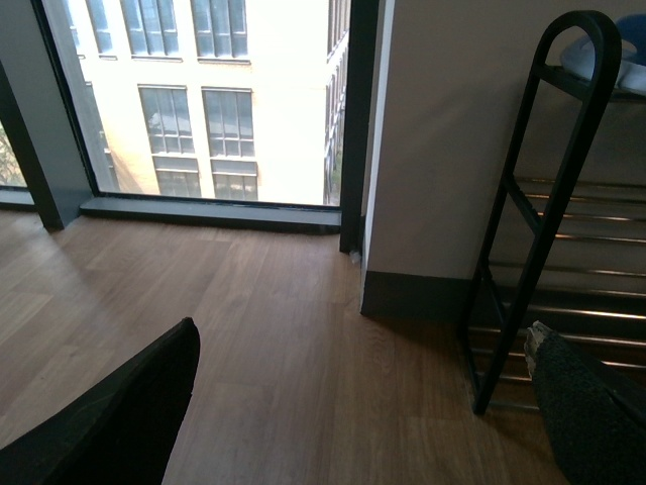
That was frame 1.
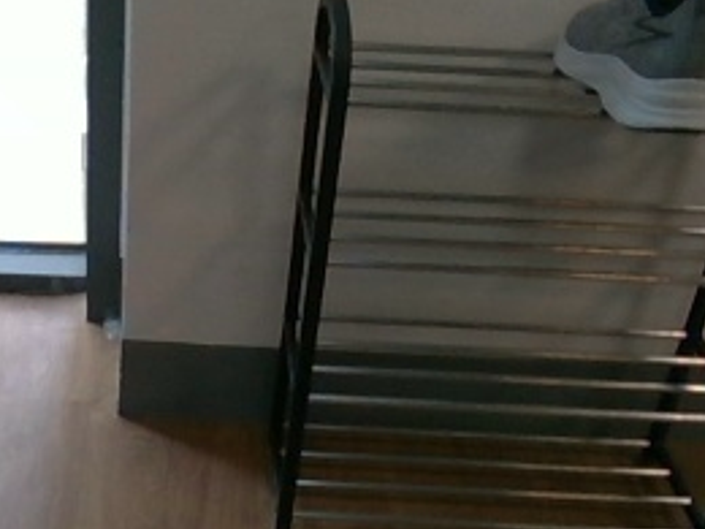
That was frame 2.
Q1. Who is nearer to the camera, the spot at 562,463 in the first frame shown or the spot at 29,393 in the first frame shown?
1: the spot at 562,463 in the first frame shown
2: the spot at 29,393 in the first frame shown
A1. 1

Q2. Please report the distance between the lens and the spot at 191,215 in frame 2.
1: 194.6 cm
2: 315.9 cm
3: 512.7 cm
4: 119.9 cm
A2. 4

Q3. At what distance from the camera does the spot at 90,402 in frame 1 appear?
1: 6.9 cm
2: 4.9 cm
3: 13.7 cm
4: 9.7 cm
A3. 1

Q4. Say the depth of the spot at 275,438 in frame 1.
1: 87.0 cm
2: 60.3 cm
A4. 2

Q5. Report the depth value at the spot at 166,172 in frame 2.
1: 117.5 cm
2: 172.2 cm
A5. 1

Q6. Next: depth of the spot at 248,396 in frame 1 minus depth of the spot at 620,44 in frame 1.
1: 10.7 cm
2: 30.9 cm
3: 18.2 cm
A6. 2

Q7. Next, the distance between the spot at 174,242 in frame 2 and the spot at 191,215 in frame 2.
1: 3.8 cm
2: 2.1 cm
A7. 1

